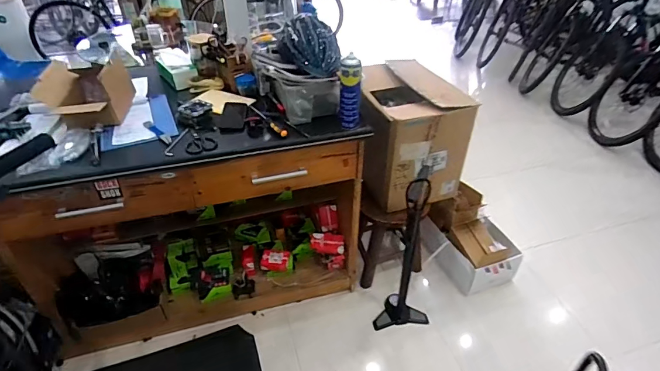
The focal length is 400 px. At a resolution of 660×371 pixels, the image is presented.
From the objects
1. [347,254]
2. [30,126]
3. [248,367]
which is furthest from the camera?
[347,254]

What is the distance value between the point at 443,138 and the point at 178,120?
3.253ft

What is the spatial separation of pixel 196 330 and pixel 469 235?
1278 mm

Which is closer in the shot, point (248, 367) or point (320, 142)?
point (320, 142)

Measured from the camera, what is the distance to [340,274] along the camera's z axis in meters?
1.784

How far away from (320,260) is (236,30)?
3.293 ft

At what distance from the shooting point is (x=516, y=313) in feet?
5.824

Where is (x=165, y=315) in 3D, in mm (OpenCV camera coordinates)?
(-677, 535, 1639)

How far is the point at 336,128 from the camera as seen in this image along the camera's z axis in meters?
1.372

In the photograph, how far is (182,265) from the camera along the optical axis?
1717 millimetres

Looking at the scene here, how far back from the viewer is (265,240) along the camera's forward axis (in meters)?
1.894

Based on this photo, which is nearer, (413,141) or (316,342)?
(413,141)

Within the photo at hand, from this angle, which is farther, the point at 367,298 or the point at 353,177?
the point at 367,298

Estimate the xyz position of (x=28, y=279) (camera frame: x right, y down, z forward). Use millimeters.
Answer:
(-1035, 323, 1371)

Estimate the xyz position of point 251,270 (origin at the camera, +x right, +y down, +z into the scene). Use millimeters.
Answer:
(-348, 373, 1761)

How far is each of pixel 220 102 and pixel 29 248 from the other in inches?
32.29

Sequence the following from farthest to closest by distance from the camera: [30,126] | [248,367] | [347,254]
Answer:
[347,254]
[248,367]
[30,126]

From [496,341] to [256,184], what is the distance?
124.3 cm

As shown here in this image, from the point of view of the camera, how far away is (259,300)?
1713mm

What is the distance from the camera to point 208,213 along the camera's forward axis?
1653 mm

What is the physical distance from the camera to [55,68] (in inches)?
53.65

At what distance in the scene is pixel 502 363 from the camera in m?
1.694

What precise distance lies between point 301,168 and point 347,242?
0.508 meters
